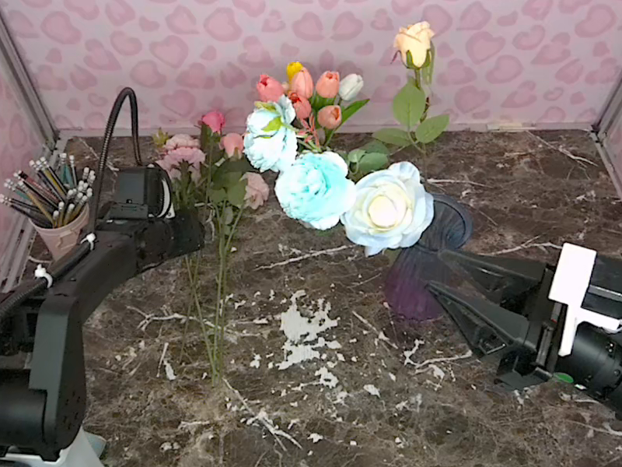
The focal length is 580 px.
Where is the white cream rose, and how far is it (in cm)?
(387, 210), 55.3 cm
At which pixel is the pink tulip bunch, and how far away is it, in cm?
(323, 106), 83.4 cm
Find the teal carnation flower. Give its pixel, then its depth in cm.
(316, 186), 55.4 cm
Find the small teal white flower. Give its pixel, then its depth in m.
(270, 136), 0.523 m
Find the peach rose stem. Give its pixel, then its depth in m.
(414, 43), 0.739 m
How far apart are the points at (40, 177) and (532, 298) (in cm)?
80.3
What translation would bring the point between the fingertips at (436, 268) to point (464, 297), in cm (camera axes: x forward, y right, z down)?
-2.4, 1.6, 1.8
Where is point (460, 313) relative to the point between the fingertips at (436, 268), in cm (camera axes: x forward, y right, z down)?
-0.2, 1.9, 3.6
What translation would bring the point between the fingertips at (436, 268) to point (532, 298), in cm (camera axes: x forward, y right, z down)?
-1.4, 7.3, 2.1
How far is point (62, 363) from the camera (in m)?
0.48
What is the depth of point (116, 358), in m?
0.92
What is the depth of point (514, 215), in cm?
109.4
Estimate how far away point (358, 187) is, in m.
0.57
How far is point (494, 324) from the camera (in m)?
0.43
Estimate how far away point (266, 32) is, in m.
1.10
